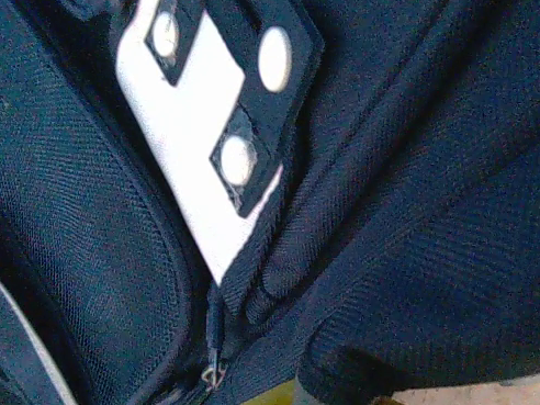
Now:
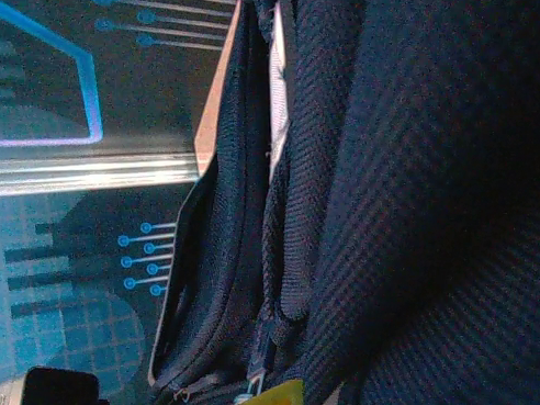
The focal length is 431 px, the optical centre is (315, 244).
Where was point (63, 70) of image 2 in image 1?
out of view
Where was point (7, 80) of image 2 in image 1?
out of view
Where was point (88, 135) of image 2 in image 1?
out of view
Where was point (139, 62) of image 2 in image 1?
out of view
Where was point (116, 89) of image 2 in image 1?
out of view
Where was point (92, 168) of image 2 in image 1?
out of view
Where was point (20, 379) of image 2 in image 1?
out of view
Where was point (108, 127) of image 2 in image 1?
out of view
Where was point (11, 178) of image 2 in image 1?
out of view
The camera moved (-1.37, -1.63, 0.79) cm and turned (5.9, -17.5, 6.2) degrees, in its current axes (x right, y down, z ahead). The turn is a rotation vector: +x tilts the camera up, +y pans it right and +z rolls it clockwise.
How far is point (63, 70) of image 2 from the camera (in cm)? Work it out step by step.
In image 1: out of view, so can't triangulate
Depth ≈ 48.5 cm
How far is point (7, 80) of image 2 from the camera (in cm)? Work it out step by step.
In image 1: out of view, so can't triangulate
Depth ≈ 48.3 cm
